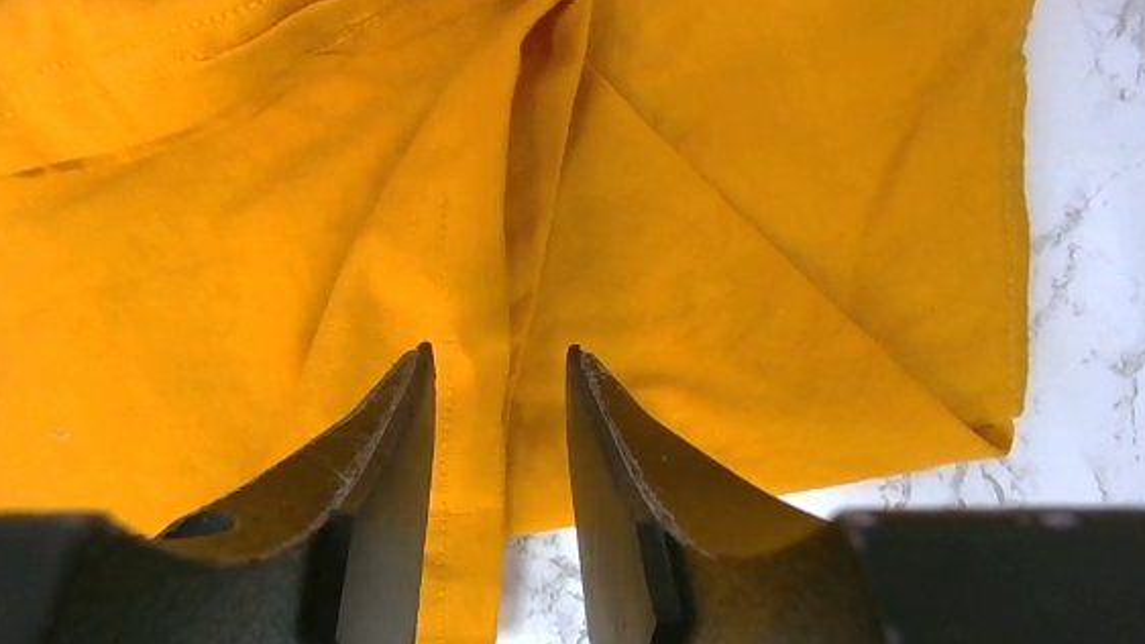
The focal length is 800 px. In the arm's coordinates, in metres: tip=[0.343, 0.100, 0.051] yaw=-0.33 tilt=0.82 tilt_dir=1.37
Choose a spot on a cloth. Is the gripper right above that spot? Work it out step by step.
Cloth: at (276, 78)
Where the gripper would land: (515, 348)
Gap right in the picture ≈ -0.051 m
Gap up in the picture ≈ 0.059 m
Picture right, in the arm's axes = (cos(yaw), sin(yaw)) = (cos(-0.33), sin(-0.33)) = (0.946, -0.324)
Picture up, in the arm's axes = (-sin(yaw), cos(yaw)) = (0.324, 0.946)
Move = gap right * picture right + gap up * picture up = -0.051 * (0.946, -0.324) + 0.059 * (0.324, 0.946) = (-0.029, 0.072) m
Target = tip + move = (0.343, 0.100) + (-0.029, 0.072) = (0.314, 0.172) m
Length of the move = sqrt((-0.029)^2 + 0.072^2) = 0.078 m
Lined up (within 0.02 m)? 0.078 >= 0.02, so no
